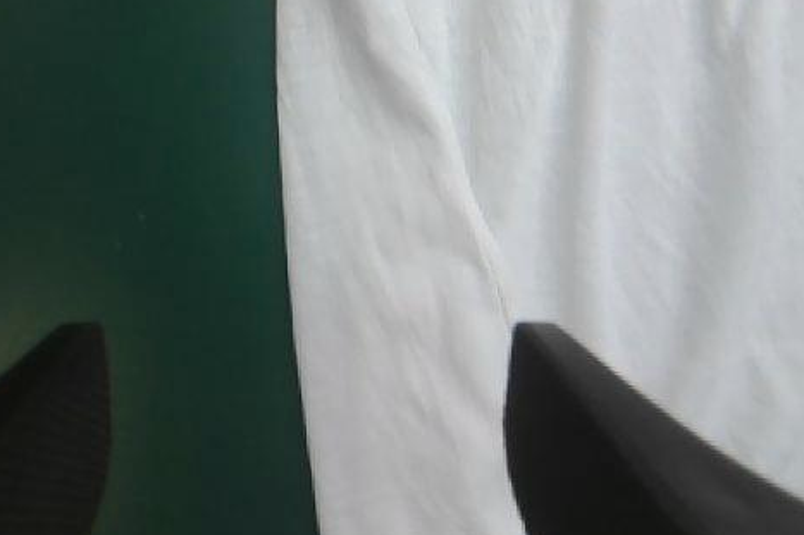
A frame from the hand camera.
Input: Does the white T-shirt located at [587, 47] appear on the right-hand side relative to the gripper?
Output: Yes
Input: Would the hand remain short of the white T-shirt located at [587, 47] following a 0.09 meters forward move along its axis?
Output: Yes
